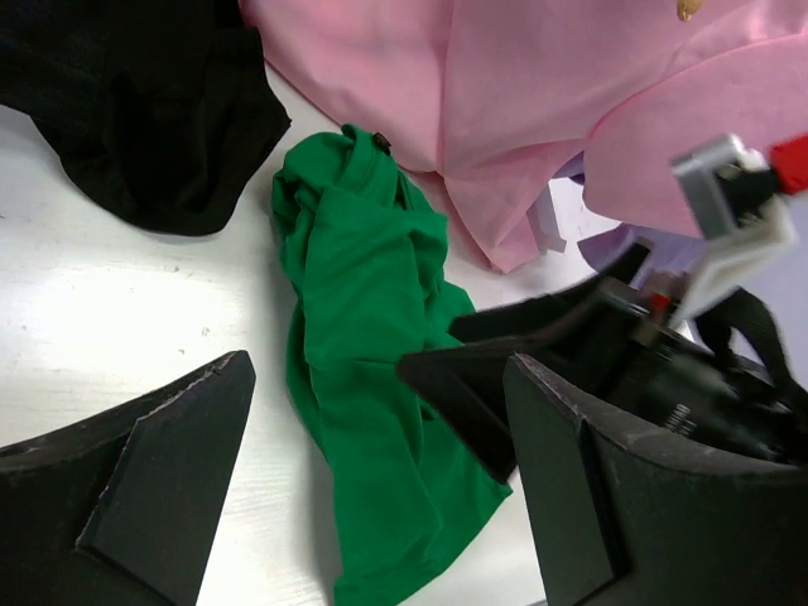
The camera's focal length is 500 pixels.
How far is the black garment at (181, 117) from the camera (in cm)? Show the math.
Actual size ≈ 18.7 cm
Opposite edges: (32, 117), (287, 117)
Apparent size = 287 - 32 = 255 px
Depth = focal length · actual size / apparent size = 500 · 18.7 / 255 = 36.7 cm
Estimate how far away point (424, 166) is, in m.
0.464
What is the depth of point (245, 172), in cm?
37.0
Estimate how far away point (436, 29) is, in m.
0.474
